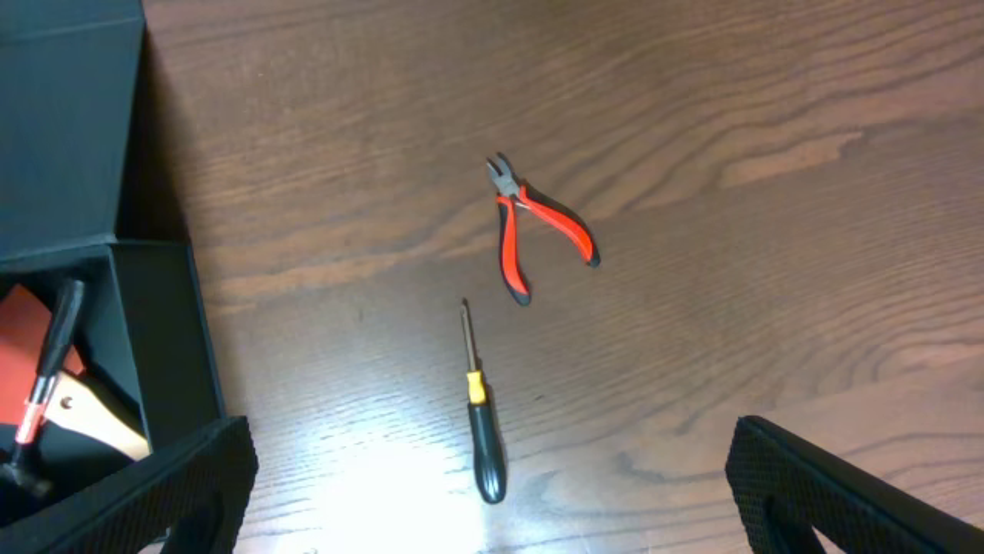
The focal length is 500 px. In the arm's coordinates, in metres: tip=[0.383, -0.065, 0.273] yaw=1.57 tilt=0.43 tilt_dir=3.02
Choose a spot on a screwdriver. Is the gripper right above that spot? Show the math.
Screwdriver: pixel (489, 459)
Going straight down, the gripper lands at: (468, 320)
Gap right in the picture ≈ 0.016 m
Gap up in the picture ≈ -0.101 m
Picture right, in the arm's axes = (cos(yaw), sin(yaw)) = (cos(1.57), sin(1.57)) = (0.001, 1.000)
Picture up, in the arm's axes = (-sin(yaw), cos(yaw)) = (-1.000, 0.001)
Move = gap right × picture right + gap up × picture up = 0.016 × (0.001, 1.000) + (-0.101) × (-1.000, 0.001) = (0.101, 0.016) m
Goal = tip + move = (0.383, -0.065) + (0.101, 0.016) = (0.484, -0.049) m
Length of the move = √(0.101² + 0.016²) = 0.102 m
Lined up (within 0.02 m)? 0.102 ≥ 0.02, so no
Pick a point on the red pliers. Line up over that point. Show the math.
Red pliers: pixel (517, 194)
Going straight down, the gripper lands at: (468, 320)
Gap right in the picture ≈ 0.035 m
Gap up in the picture ≈ 0.094 m
Picture right, in the arm's axes = (cos(yaw), sin(yaw)) = (cos(1.57), sin(1.57)) = (0.001, 1.000)
Picture up, in the arm's axes = (-sin(yaw), cos(yaw)) = (-1.000, 0.001)
Move = gap right × picture right + gap up × picture up = 0.035 × (0.001, 1.000) + 0.094 × (-1.000, 0.001) = (-0.094, 0.035) m
Goal = tip + move = (0.383, -0.065) + (-0.094, 0.035) = (0.289, -0.030) m
Length of the move = √((-0.094)² + 0.035²) = 0.100 m
Lined up before moving (within 0.02 m)? 0.100 ≥ 0.02, so no
